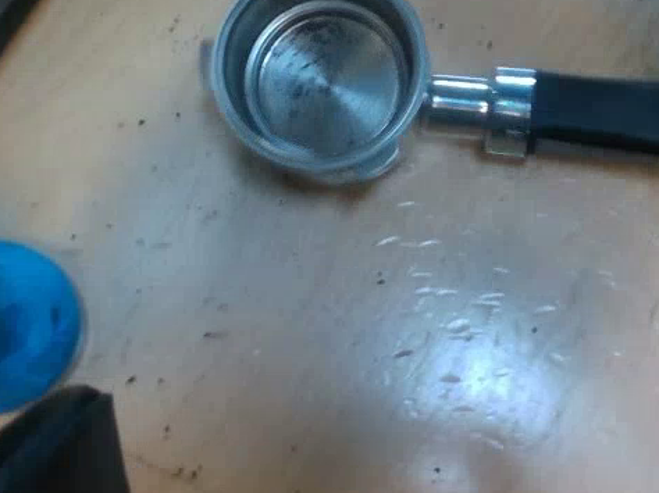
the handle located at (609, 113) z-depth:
0.245 meters.
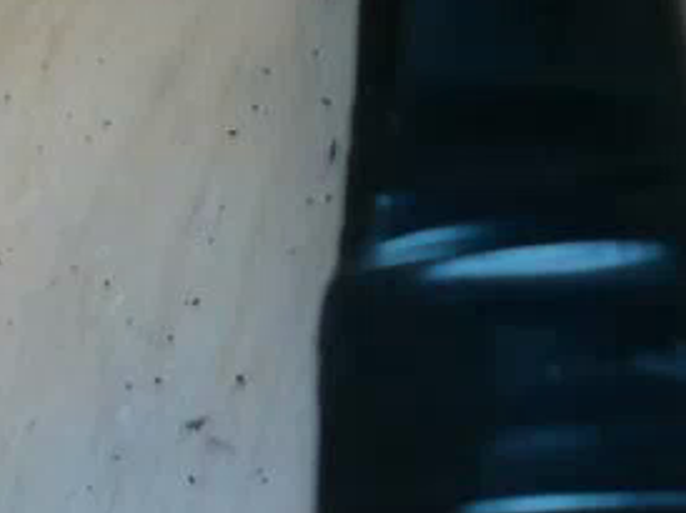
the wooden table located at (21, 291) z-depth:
0.259 meters.
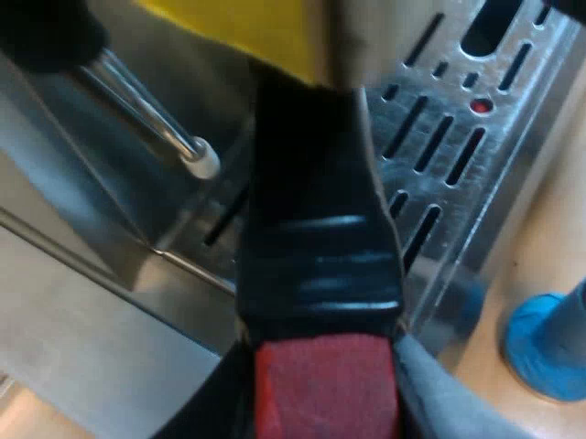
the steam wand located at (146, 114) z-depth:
0.195 meters.
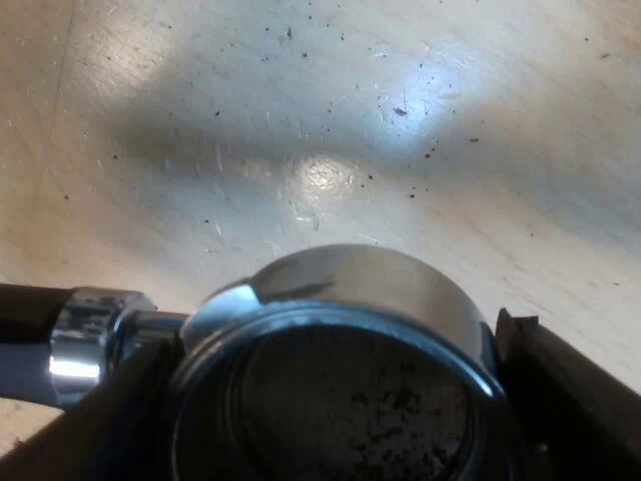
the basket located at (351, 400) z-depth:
0.123 meters.
